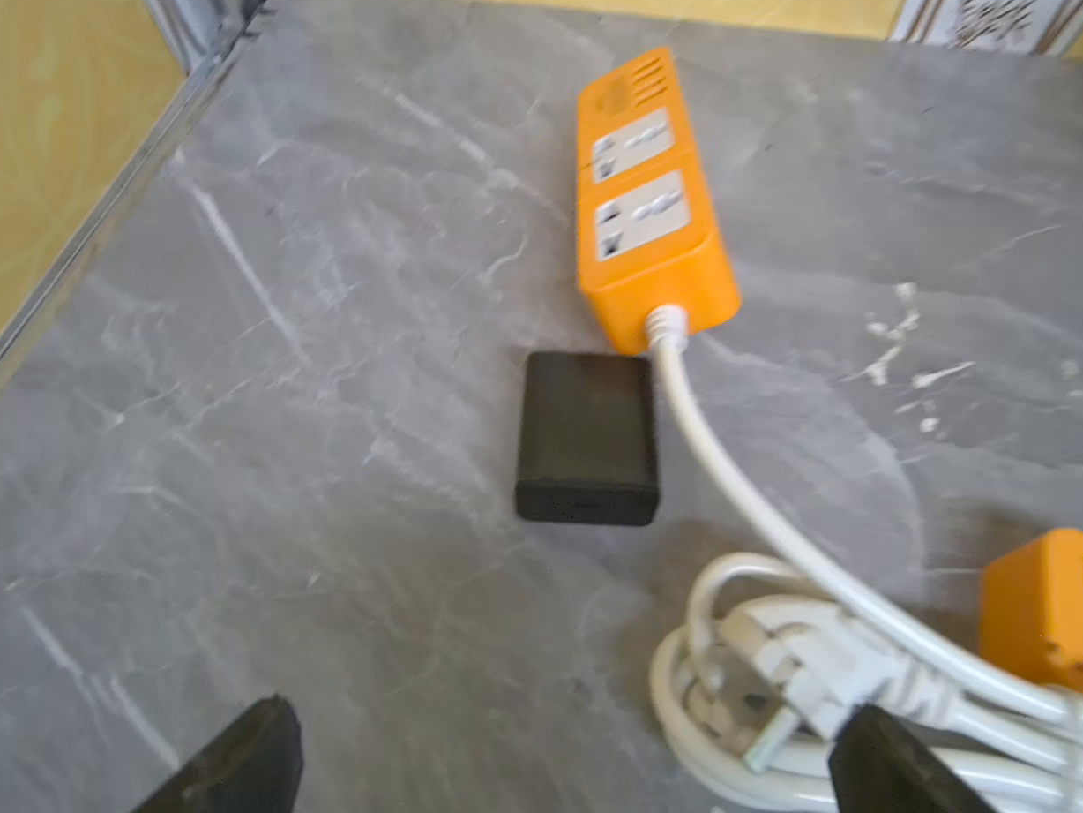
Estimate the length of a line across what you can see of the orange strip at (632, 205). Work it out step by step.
Real span: about 4.9 cm
Edge pixels: (578, 221), (706, 184)
Apparent span = sqrt((706 - 578)^2 + (221 - 184)^2) = 133 px
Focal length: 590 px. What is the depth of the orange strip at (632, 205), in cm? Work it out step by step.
Distance from the camera = focal length * real span / apparent span = 590 * 4.9 / 133 = 21.7 cm
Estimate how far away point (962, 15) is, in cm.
40.3
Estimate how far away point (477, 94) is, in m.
0.342
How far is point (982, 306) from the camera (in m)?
0.267
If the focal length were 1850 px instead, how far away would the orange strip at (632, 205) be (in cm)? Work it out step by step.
Distance from the camera = focal length * real span / apparent span = 1850 * 4.9 / 133 = 68.2 cm
